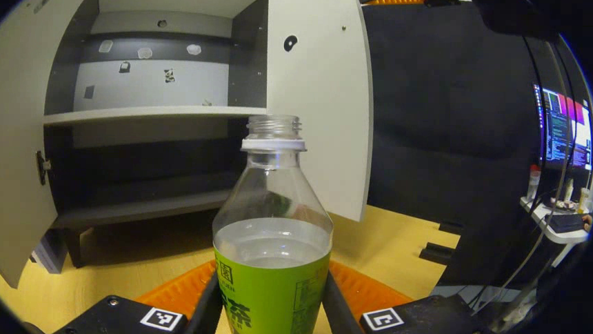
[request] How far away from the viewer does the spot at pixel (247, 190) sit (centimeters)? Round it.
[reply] 10
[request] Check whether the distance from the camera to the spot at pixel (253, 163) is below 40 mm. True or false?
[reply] false
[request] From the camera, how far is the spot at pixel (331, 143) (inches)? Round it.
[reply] 13
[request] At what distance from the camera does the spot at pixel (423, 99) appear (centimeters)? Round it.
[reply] 112
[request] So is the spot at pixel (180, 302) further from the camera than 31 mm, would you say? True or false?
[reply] true
